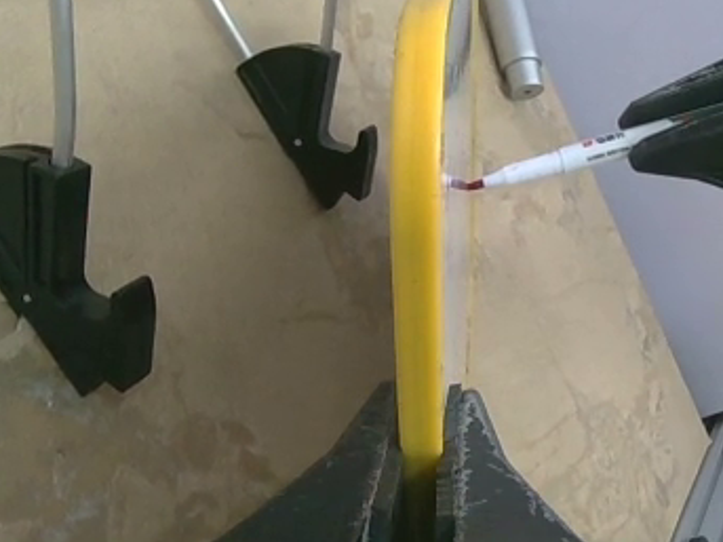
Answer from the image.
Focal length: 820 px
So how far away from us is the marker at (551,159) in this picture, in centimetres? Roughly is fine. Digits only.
29
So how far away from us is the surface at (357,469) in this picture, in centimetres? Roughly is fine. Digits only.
11
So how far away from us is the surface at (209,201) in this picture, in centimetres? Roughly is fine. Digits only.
31
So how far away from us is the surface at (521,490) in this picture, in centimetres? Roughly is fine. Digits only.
10
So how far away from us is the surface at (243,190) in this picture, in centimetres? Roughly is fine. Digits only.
33
